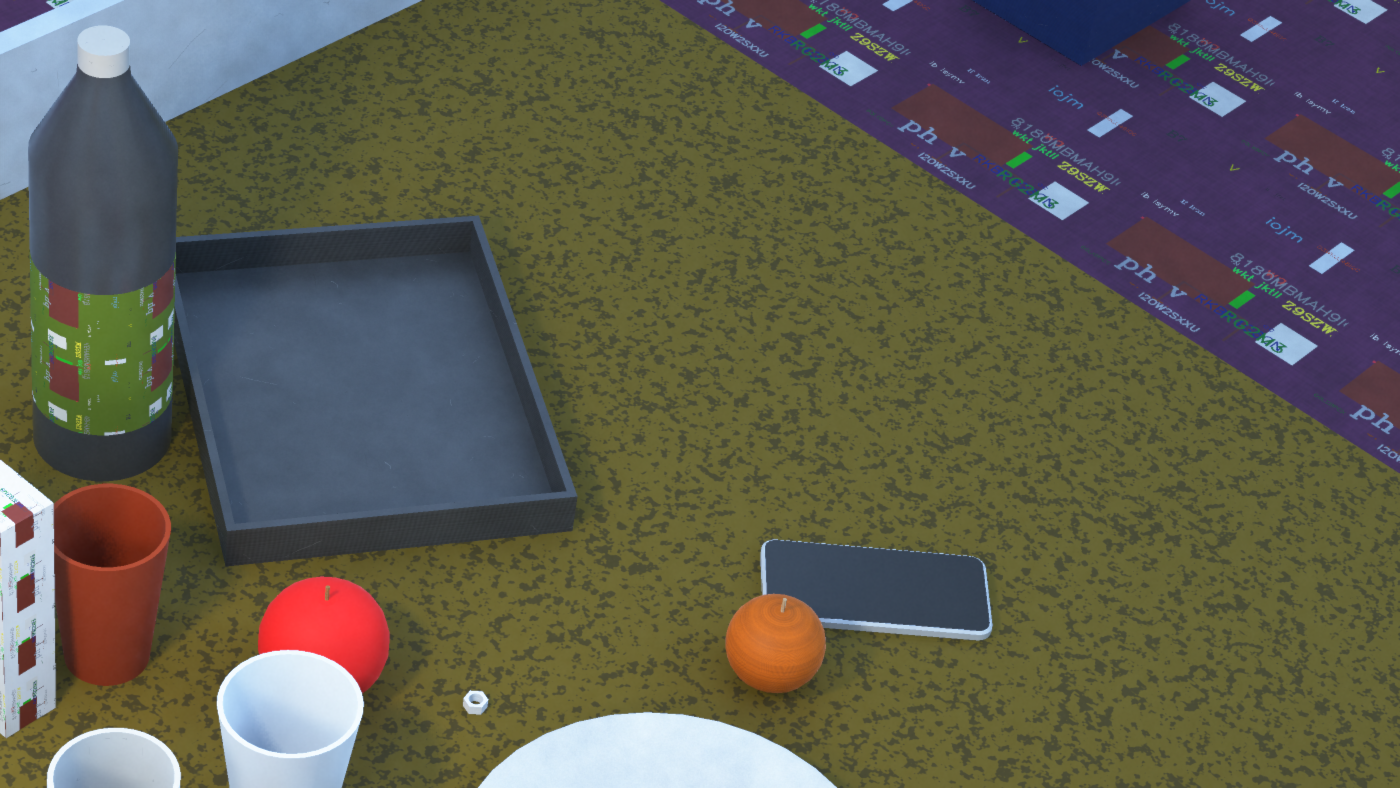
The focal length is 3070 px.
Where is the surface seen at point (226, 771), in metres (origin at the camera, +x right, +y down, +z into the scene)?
(-0.276, 0.220, 1.789)

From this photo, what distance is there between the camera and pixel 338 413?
2.026 m

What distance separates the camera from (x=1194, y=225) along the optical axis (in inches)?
135.57

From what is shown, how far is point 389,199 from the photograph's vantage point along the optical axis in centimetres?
220.6

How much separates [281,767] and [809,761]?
34.1 cm

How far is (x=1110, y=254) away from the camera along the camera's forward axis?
3.383 m

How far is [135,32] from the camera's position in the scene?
7.092 feet

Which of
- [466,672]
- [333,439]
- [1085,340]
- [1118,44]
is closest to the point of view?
[466,672]

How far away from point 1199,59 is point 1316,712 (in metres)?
1.865

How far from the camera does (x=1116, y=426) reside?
6.968ft

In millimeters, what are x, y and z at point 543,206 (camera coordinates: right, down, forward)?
(-113, -136, 2223)

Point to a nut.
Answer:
(475, 707)

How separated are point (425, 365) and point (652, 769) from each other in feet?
1.259

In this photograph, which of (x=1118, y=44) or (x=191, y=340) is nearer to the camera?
(x=191, y=340)

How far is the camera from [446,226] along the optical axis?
2.147m

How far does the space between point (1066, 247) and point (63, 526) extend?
178.3cm

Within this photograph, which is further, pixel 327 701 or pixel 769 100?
pixel 769 100

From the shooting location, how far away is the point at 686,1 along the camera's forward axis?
11.954ft

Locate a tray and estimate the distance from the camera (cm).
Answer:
(362, 391), 204.5 cm
